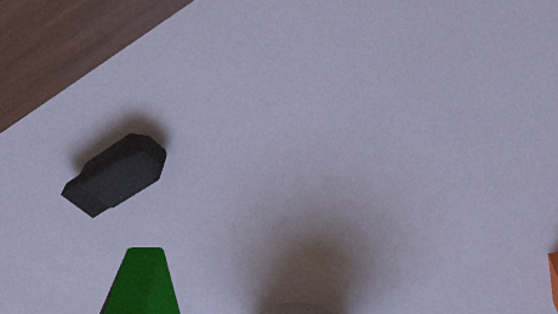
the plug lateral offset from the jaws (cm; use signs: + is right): -9.0
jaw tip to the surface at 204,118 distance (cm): 12.7
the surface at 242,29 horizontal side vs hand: left
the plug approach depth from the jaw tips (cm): 9.1
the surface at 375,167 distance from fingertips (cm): 12.5
